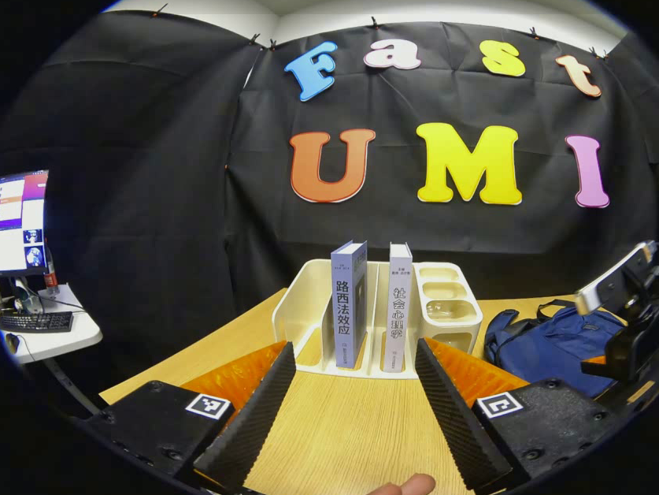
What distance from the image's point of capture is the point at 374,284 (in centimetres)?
53.8

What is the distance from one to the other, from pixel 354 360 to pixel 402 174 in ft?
2.004

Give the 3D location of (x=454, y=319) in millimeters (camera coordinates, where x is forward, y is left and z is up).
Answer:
(348, -196, -134)

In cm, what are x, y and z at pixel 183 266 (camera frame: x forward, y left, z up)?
(74.9, 50.3, -7.8)

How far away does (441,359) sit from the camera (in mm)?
113

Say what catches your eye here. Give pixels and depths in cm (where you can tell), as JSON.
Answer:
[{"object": "side desk", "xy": [59, 341]}, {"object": "schoolbag", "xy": [552, 338], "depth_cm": 28.2}]

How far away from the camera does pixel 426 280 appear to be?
447 millimetres

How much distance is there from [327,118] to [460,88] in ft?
1.633

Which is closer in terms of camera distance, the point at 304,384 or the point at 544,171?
the point at 304,384

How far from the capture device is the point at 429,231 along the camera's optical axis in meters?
0.705

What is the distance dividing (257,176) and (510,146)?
881 mm

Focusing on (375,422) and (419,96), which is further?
(419,96)

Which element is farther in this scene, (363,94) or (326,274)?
(363,94)

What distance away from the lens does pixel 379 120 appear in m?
0.723

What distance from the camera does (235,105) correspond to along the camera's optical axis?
84.7cm

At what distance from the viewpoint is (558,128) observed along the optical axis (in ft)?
1.590

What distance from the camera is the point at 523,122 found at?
53.5 centimetres

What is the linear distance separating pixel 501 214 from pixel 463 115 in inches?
15.39
